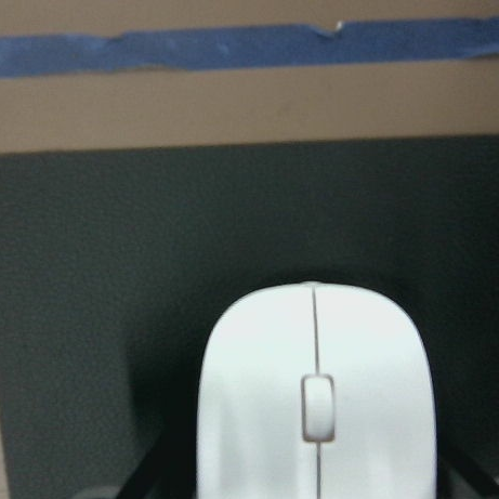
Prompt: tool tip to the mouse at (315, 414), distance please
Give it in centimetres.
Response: 4.6

